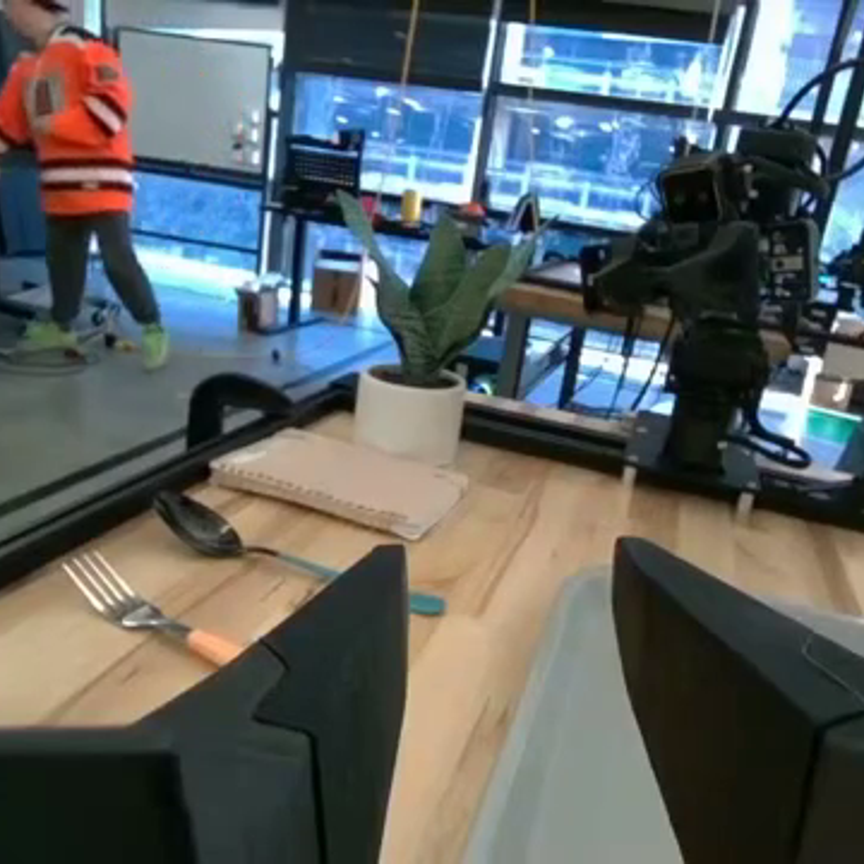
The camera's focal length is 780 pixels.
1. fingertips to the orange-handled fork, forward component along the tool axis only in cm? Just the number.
26.0
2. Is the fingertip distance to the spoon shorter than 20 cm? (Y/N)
N
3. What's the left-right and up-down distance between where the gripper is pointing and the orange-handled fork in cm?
left by 18.0 / down by 16.5
